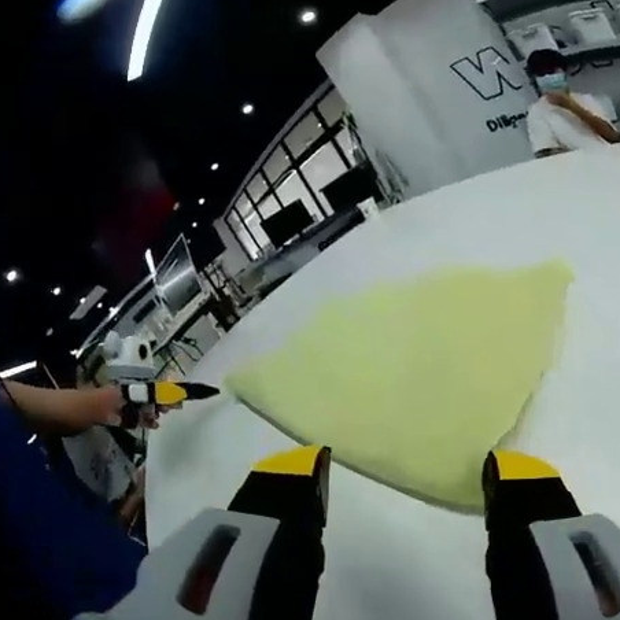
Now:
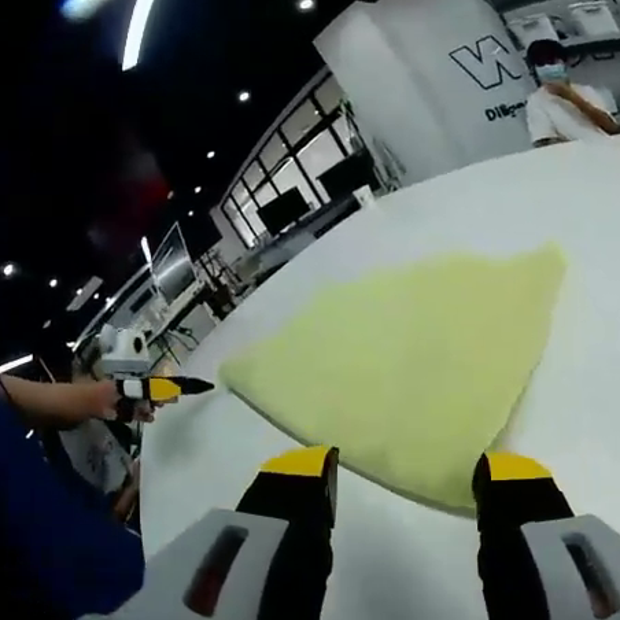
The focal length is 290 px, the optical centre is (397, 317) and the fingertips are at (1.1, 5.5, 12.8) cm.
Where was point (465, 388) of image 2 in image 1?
[474, 394]
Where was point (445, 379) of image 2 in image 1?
[453, 386]
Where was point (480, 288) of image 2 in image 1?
[487, 299]
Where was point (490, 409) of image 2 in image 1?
[496, 415]
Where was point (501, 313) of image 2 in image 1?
[508, 323]
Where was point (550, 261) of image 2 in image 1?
[554, 271]
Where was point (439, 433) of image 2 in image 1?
[447, 436]
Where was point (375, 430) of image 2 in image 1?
[383, 434]
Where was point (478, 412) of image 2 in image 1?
[483, 418]
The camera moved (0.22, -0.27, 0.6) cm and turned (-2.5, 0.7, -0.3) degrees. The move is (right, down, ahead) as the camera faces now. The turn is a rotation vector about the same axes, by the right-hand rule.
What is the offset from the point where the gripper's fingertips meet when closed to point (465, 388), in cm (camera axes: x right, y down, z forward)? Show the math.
Match in image 1: (474, 394)
Lens distortion: small
Without the rotation = (474, 394) rotated by (2.5, -0.7, 0.3) degrees = (469, 381)
Parallax in y = 381 - 388 = -7 px, too small to triangulate
Estimated depth ≈ 16.7 cm
Right of the camera ≈ 4.1 cm
Down from the camera ≈ 4.3 cm
From the fingertips = (right, down, depth) - fingertips = (4.1, 4.3, 16.7) - (1.1, 5.5, 12.8) = (3.0, -1.2, 3.9) cm
If I closed now, would that point be between the fingertips? no
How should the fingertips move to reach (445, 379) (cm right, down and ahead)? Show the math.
Match in image 1: (453, 386)
Lens distortion: small
Without the rotation = (453, 386) rotated by (2.5, -0.7, 0.3) degrees = (449, 373)
Parallax in y = 373 - 379 = -6 px, too small to triangulate
Estimated depth ≈ 18.2 cm
Right of the camera = (x - centre x) × depth / focal length = (445 - 397) × 18.2 / 290 = 3.0 cm
Down from the camera = (y - centre y) × depth / focal length = (379 - 317) × 18.2 / 290 = 3.9 cm
From the fingertips = (right, down, depth) - fingertips = (3.0, 3.9, 18.2) - (1.1, 5.5, 12.8) = (1.9, -1.6, 5.4) cm
If I closed now, would that point be between the fingertips? no
